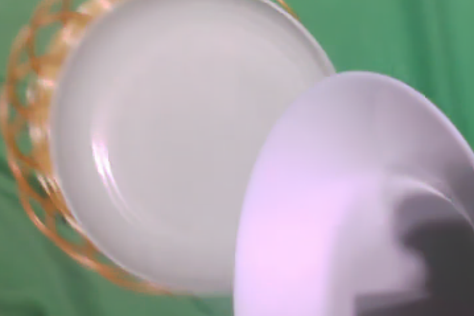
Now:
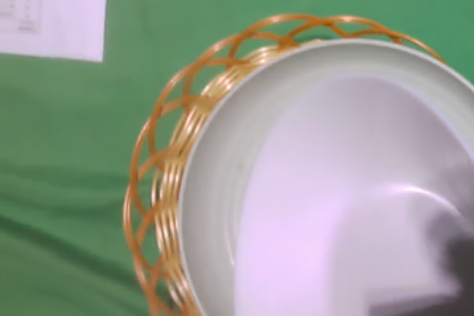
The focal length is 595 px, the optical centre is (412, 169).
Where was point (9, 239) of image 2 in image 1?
out of view
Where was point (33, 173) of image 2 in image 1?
out of view
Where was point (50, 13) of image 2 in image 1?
out of view
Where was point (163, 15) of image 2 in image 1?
out of view
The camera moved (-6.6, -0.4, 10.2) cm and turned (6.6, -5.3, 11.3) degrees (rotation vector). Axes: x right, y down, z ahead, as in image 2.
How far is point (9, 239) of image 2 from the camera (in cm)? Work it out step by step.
In image 1: out of view, so can't triangulate
Depth ≈ 34.6 cm
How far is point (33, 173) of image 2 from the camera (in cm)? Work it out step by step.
In image 1: out of view, so can't triangulate
Depth ≈ 34.8 cm
